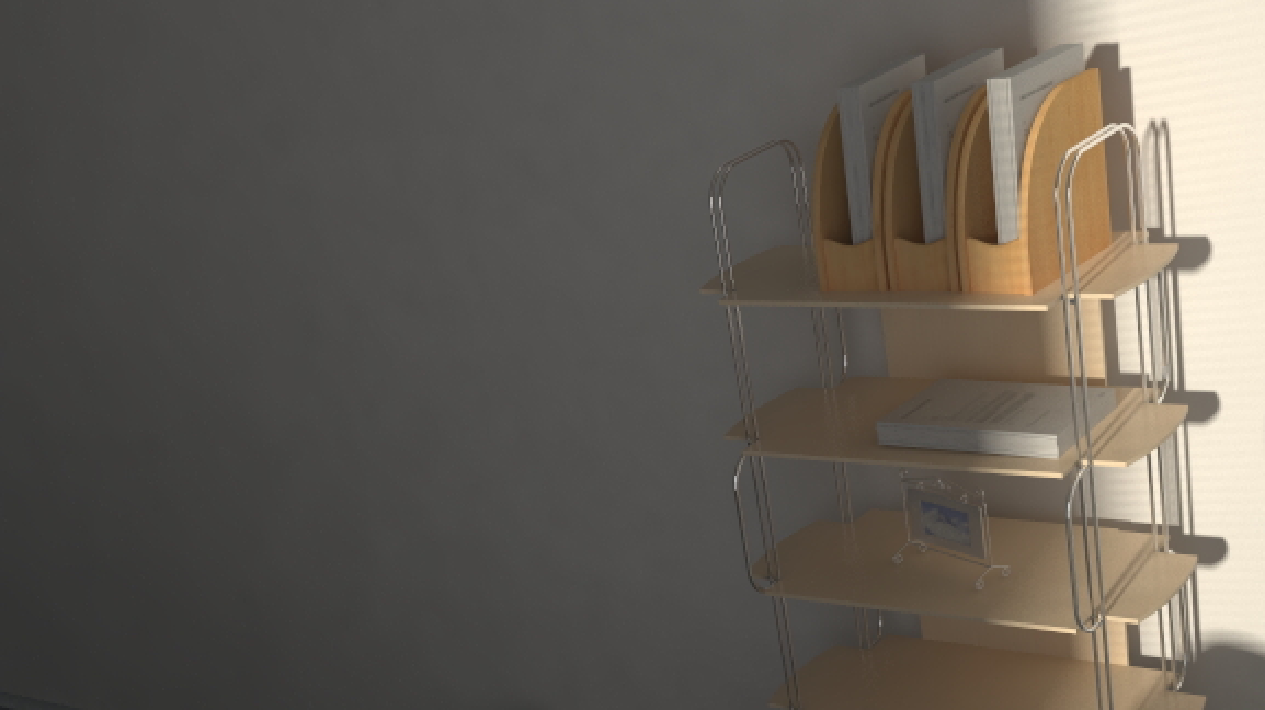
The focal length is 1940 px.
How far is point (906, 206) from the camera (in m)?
2.81
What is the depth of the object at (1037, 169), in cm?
278.8
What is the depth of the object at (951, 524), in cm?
311.3
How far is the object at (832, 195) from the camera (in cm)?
294.0
